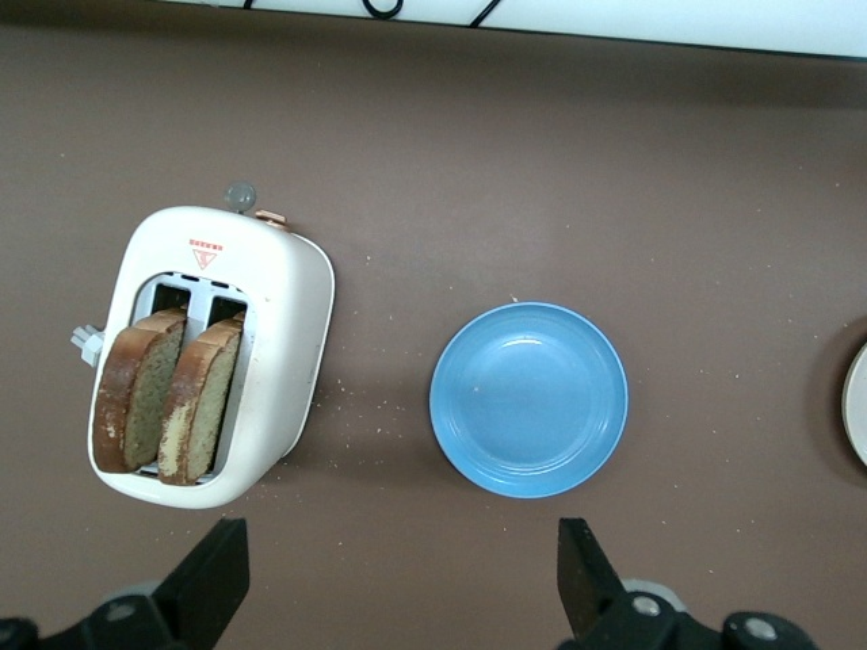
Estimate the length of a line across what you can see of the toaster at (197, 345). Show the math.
Real size ≈ 21.8 cm
Edge pixels: (162, 504), (227, 211)
Size in the image = √((227 − 162)² + (504 − 211)²) = 300 px
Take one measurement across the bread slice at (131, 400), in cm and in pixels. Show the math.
Real size ≈ 10.2 cm
Edge pixels: (116, 471), (151, 315)
Size in the image = √((151 − 116)² + (471 − 315)²) = 160 px
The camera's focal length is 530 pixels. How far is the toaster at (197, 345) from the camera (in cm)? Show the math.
Depth = focal length × real size / size in the image = 530 × 21.8 / 300 = 38.5 cm
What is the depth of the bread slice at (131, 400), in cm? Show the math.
Depth = focal length × real size / size in the image = 530 × 10.2 / 160 = 33.8 cm
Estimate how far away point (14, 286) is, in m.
0.52
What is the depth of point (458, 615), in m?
0.56
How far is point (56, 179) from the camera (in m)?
0.52
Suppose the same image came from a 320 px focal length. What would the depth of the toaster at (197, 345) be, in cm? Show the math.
Depth = focal length × real size / size in the image = 320 × 21.8 / 300 = 23.3 cm
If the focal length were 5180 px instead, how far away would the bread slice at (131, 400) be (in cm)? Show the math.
Depth = focal length × real size / size in the image = 5180 × 10.2 / 160 = 330.2 cm
